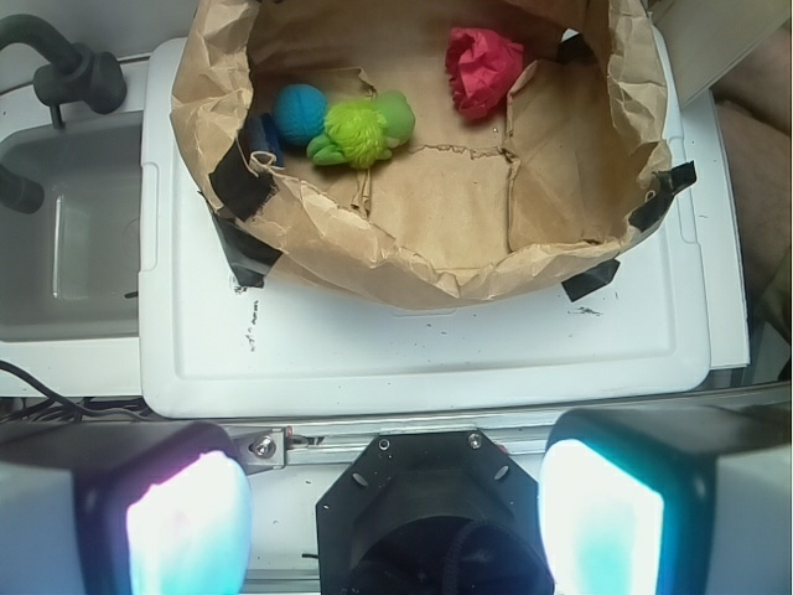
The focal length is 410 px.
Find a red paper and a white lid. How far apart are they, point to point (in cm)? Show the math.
Red paper: pixel (480, 70), depth ≈ 26.0 cm
White lid: pixel (423, 347), depth ≈ 28.9 cm
Gap in the image plane ≈ 18.7 cm
Depth gap = 28.9 - 26.0 = 2.9 cm
Distance = √(gap in the image plane² + depth gap²) = √(18.7² + 2.9²) = 18.9 cm
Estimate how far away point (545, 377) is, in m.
0.284
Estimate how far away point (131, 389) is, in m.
0.294
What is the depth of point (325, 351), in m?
0.291
